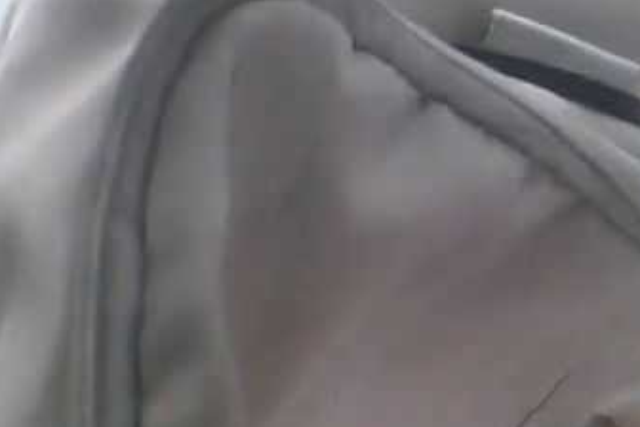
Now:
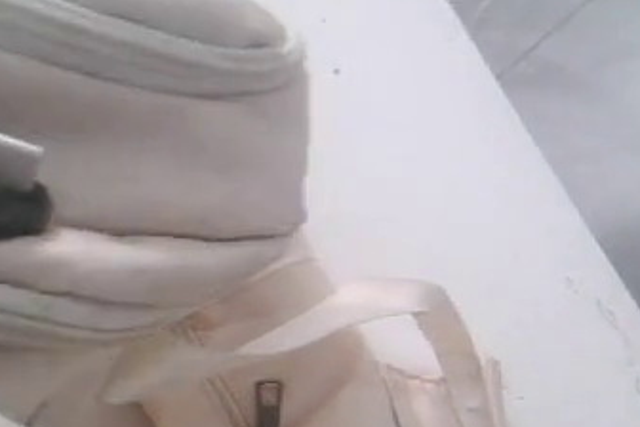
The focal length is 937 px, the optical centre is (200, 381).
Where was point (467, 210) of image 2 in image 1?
out of view
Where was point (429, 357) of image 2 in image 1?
out of view
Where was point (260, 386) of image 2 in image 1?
out of view
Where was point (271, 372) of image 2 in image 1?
out of view
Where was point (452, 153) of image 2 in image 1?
out of view
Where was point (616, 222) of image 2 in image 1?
out of view
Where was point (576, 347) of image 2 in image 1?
out of view
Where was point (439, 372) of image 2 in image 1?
out of view
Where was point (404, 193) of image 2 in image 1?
out of view
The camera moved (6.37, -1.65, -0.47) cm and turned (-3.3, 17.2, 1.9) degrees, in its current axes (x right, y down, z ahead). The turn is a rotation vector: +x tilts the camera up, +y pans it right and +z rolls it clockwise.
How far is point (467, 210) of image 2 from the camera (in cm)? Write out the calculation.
In image 1: out of view, so can't triangulate
Estimated depth ≈ 53.3 cm
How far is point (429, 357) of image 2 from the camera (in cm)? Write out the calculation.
In image 1: out of view, so can't triangulate
Estimated depth ≈ 45.3 cm
